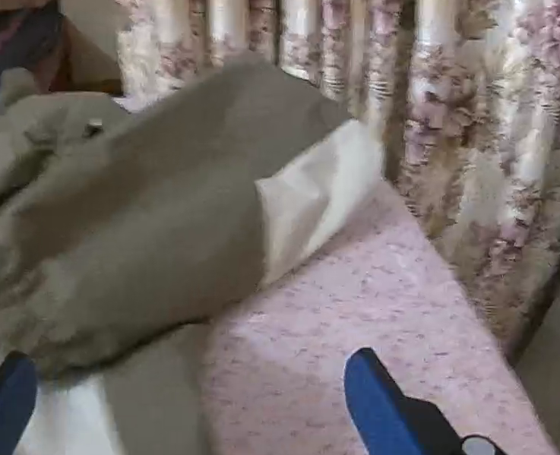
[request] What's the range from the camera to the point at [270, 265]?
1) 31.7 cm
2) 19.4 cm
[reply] 1
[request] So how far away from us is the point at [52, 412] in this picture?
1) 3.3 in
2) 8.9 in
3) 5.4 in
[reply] 2
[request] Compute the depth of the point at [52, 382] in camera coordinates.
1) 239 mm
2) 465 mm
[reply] 1
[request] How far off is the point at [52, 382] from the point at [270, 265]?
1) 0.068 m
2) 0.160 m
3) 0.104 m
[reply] 2
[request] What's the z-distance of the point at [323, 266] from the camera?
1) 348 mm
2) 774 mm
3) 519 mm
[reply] 1
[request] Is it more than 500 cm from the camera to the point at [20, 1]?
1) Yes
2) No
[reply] 2
